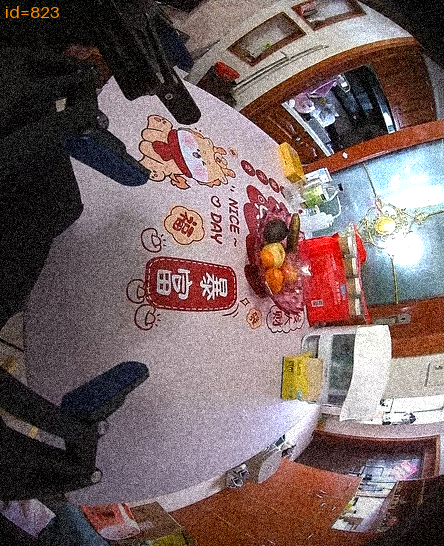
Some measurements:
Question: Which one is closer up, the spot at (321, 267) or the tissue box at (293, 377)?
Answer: tissue box at (293, 377)

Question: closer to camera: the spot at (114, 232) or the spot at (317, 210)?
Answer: spot at (114, 232)

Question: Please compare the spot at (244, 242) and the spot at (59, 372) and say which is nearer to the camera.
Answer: spot at (59, 372)

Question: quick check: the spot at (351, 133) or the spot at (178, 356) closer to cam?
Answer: spot at (178, 356)

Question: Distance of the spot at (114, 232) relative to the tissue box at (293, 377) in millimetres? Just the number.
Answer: 553

